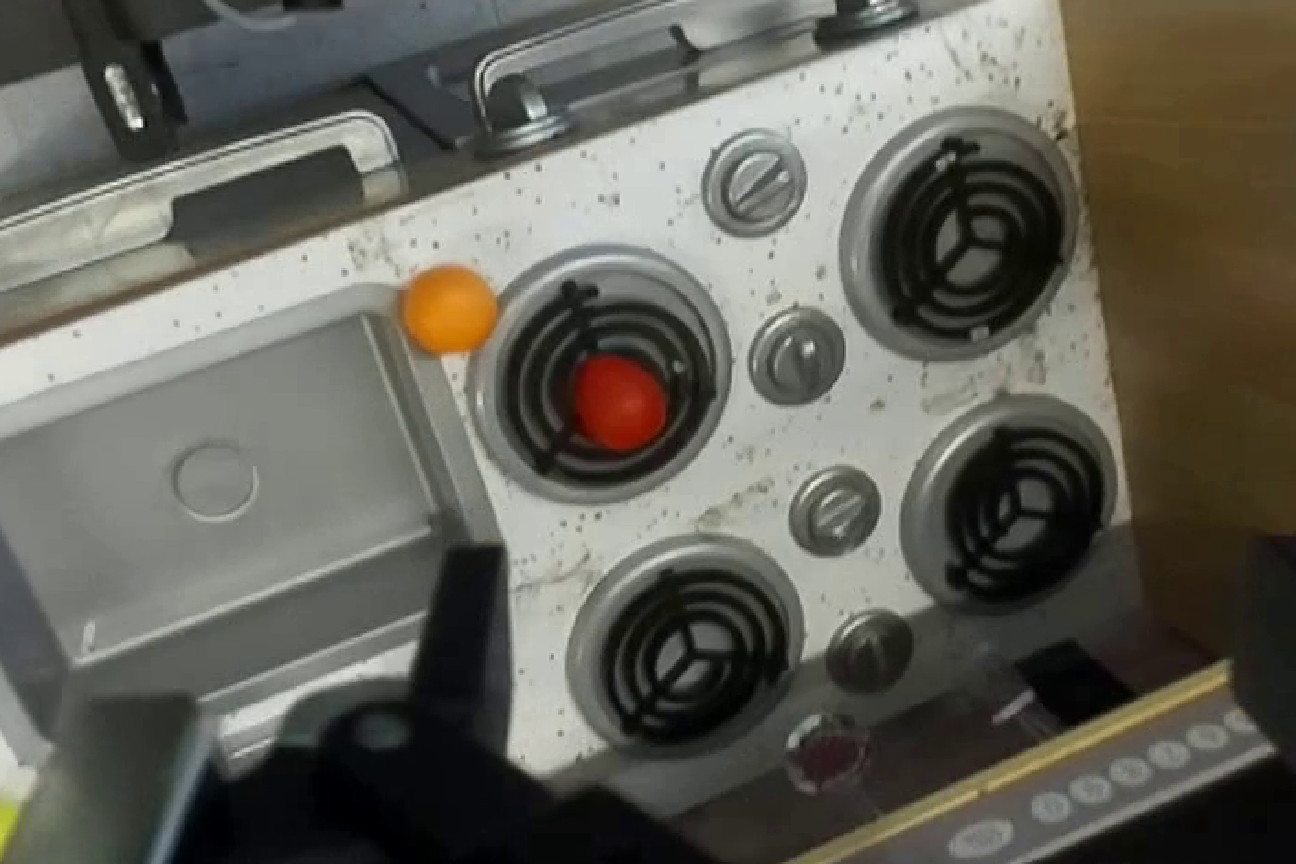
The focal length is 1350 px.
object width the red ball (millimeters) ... 43
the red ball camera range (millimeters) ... 628
